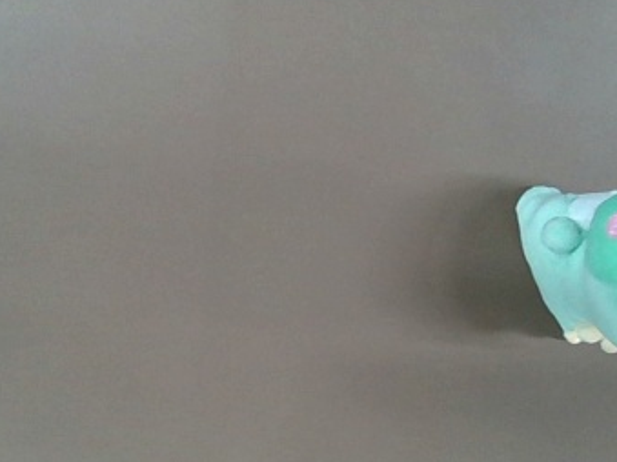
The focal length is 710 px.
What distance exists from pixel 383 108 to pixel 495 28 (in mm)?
107

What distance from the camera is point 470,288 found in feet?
1.99

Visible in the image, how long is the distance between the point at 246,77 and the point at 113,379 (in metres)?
0.28

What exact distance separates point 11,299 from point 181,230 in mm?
162

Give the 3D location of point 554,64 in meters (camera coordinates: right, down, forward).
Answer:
(0.194, -0.132, 0.573)

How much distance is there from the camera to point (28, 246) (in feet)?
1.92

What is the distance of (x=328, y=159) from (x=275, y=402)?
218 millimetres

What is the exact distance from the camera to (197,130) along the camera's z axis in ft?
1.88

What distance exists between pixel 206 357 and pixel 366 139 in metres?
0.23

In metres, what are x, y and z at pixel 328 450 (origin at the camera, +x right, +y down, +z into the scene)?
(0.017, 0.196, 0.628)

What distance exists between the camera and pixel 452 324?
2.002ft

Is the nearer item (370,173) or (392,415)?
(370,173)

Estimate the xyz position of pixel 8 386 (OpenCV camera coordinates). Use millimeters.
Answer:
(-268, 139, 608)

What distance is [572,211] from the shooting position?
52.0 centimetres

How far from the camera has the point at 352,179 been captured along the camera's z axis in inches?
23.02

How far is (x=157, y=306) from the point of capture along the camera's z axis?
59.9 centimetres

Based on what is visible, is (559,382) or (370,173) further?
(559,382)

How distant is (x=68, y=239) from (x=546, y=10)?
430 millimetres

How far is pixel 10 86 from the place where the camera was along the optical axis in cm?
56.1

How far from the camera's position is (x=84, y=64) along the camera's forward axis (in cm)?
56.0
